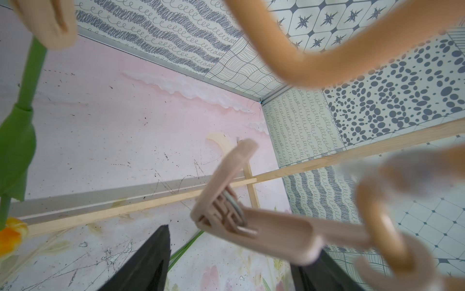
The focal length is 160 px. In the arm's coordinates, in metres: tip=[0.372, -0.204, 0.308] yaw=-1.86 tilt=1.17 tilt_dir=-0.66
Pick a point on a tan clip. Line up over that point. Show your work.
Tan clip: pixel (288, 237)
Where the gripper would land: (229, 234)
Gap right in the picture ≈ -0.004 m
Gap up in the picture ≈ -0.004 m
Picture right, in the arm's axes = (cos(yaw), sin(yaw)) = (cos(-1.86), sin(-1.86)) = (-0.285, -0.958)
Picture up, in the arm's axes = (-sin(yaw), cos(yaw)) = (0.958, -0.285)
Move = gap right · picture right + gap up · picture up = -0.004 · (-0.285, -0.958) + (-0.004) · (0.958, -0.285) = (-0.003, 0.005) m
New position = tip + move = (0.372, -0.204) + (-0.003, 0.005) = (0.369, -0.199) m
Distance to move = √((-0.003)² + 0.005²) = 0.006 m
Lined up already (within 0.02 m)? 0.006 < 0.02, so yes
